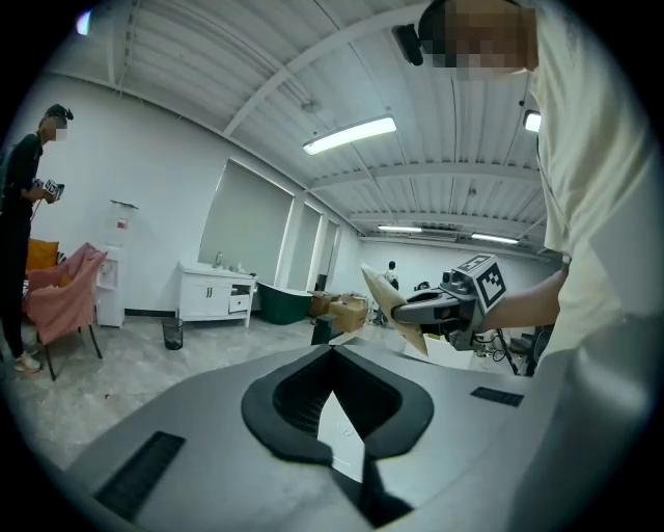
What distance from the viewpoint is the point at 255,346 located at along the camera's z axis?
1766 mm

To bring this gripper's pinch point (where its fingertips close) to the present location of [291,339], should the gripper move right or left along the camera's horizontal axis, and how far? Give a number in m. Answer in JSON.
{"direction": "left", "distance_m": 0.661}

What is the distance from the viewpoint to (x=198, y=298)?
5.191 feet

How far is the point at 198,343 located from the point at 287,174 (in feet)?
10.182

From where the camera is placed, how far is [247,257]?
271.0 cm

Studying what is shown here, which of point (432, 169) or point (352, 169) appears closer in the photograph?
point (432, 169)

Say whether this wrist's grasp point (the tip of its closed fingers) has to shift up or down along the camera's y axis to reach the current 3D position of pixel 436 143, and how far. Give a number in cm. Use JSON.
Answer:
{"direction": "up", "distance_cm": 164.8}

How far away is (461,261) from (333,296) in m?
3.960

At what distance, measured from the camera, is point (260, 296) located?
262.8 centimetres

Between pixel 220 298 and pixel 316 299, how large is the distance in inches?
80.03

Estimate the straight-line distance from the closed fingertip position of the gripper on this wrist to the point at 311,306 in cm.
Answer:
355.4

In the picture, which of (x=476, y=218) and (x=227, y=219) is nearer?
(x=227, y=219)

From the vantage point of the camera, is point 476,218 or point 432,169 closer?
point 432,169

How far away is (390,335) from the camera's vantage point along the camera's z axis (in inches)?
127.44

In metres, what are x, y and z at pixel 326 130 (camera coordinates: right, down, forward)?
(-0.099, -1.876, 1.776)

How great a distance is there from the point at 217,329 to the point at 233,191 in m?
2.212

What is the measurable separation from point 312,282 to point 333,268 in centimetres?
91.0

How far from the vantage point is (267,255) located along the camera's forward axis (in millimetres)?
3069

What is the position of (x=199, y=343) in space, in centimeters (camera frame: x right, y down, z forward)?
(-156.1, 91.4, 138.3)

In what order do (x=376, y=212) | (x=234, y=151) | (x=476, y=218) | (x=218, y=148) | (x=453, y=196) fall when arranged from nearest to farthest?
(x=218, y=148)
(x=234, y=151)
(x=453, y=196)
(x=476, y=218)
(x=376, y=212)

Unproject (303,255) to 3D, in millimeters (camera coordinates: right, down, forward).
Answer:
(-765, -261, 3943)

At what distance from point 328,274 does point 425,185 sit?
360.1cm

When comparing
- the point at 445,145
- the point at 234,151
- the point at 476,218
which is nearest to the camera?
the point at 445,145

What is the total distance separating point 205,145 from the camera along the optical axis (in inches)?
64.76

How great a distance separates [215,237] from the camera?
7.081 ft

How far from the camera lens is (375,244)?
5.465 meters

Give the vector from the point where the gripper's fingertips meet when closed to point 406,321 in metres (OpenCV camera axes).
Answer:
(0.108, 0.036, 0.118)
